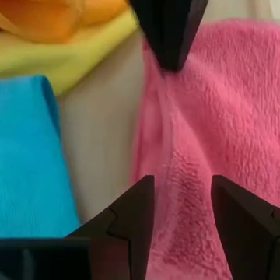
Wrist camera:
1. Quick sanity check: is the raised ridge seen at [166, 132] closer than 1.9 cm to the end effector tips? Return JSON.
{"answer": false}
